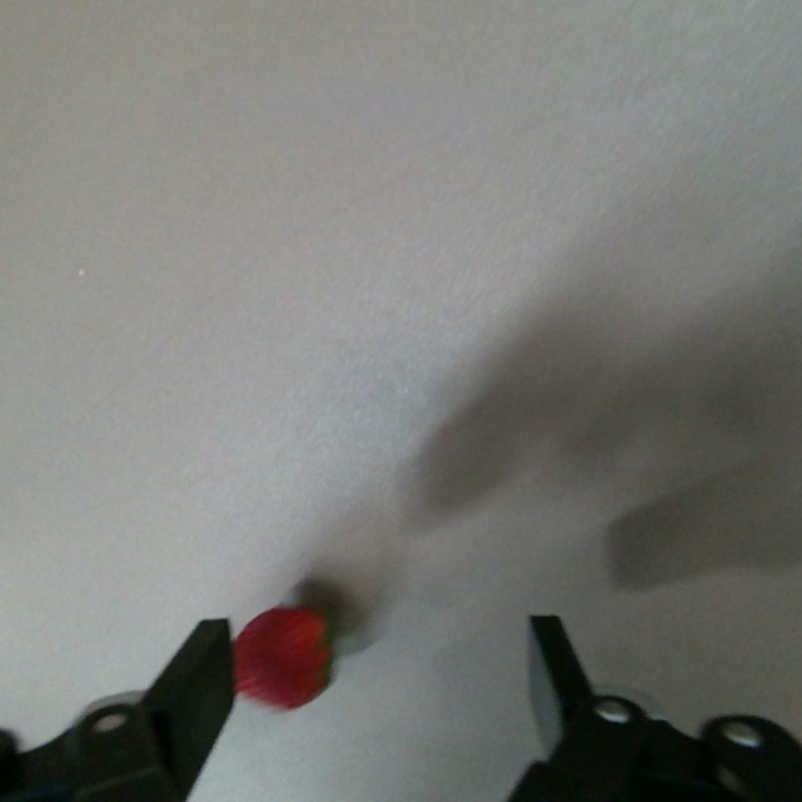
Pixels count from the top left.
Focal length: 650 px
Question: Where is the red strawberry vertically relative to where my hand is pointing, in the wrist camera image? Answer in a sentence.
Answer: In the gripper frame, the vertical correction needed to align with the red strawberry is 13 mm down.

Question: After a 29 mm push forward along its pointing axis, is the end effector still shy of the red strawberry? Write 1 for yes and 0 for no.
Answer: 0

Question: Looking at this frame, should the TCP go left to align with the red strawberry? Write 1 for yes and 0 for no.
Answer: 1

